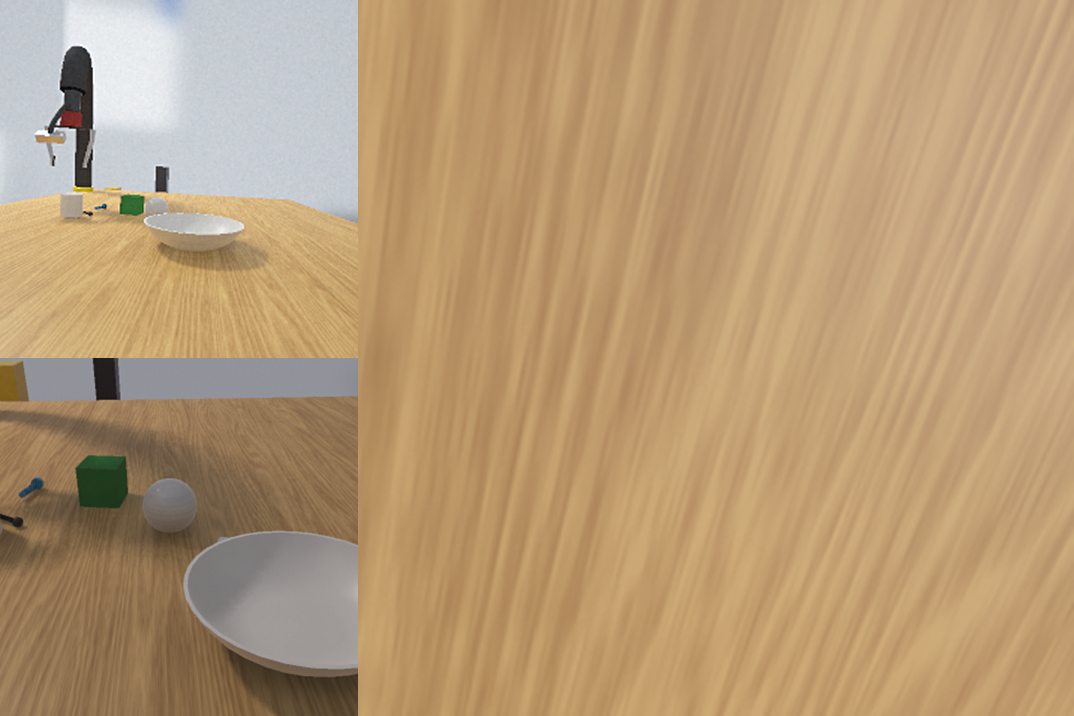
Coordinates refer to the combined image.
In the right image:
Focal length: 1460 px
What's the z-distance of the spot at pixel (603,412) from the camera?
21.9 cm
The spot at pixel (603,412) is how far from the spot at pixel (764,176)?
4.2 cm
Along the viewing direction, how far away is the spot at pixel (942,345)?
22.2 cm
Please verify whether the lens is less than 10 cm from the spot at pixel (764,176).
no
